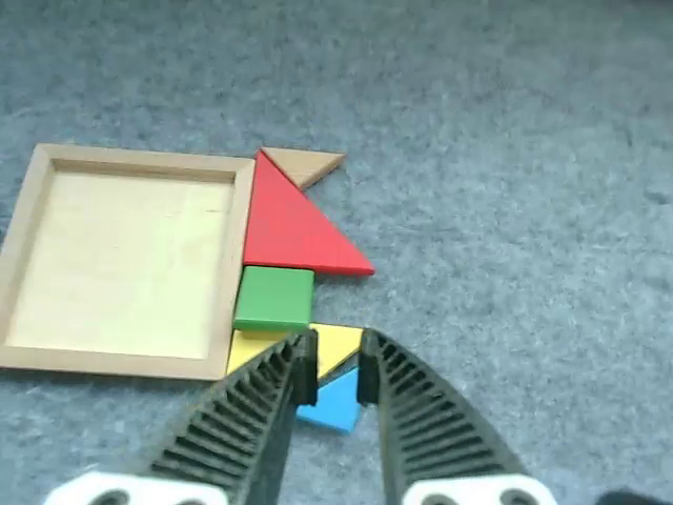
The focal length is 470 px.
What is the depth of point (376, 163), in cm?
27.1
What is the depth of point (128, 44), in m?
0.293
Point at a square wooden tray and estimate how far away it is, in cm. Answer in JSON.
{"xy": [122, 255], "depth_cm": 24.1}
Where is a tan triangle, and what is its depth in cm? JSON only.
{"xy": [305, 167], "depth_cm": 25.7}
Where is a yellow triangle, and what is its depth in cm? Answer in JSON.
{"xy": [338, 341], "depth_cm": 22.3}
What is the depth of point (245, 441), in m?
0.086
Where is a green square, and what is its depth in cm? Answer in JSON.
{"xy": [274, 295], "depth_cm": 22.4}
